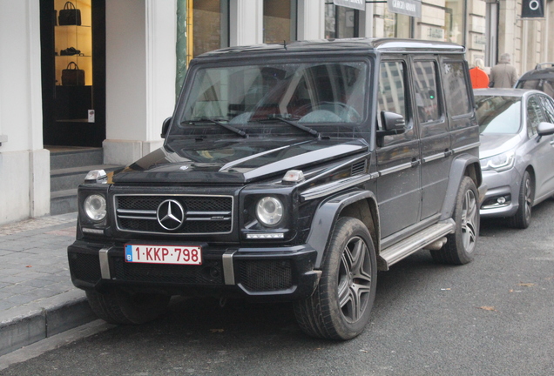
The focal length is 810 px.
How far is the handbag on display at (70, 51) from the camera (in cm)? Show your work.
Opposite edges: (59, 52), (81, 52)
True size ≈ 32.0 cm
Size in pixels = 81 − 59 = 22 px
Depth = focal length × true size ÷ size in pixels = 810 × 32.0 ÷ 22 = 1178.2 cm
